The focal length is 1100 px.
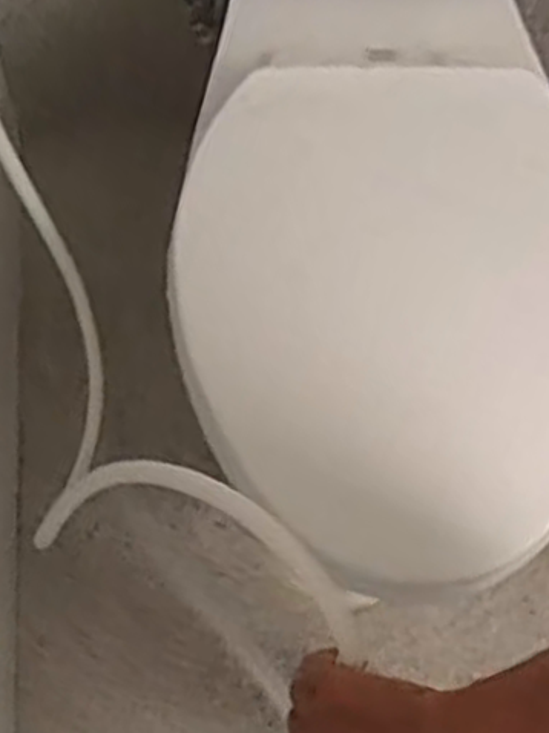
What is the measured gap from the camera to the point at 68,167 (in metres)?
1.321

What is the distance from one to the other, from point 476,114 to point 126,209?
56.2 cm

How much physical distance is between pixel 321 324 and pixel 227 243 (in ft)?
0.321

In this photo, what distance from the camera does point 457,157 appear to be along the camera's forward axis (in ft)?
2.989

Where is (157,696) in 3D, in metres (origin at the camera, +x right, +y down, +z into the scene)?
(-0.124, 0.350, 1.130)

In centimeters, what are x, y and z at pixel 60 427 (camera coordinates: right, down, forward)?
(-24.8, 7.1, 127.1)

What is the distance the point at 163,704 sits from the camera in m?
1.127

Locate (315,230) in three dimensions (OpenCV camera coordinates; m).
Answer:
(0.031, -0.104, 0.906)

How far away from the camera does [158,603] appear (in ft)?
3.848

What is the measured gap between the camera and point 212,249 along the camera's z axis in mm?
891

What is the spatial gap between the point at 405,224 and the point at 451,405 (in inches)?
5.82

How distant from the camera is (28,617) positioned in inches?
45.86

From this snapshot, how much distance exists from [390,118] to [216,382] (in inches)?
9.73

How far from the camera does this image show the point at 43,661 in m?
1.138

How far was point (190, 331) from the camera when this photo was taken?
87.9cm

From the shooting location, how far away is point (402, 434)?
89.4 centimetres

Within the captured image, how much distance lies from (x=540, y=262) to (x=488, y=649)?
0.431 metres
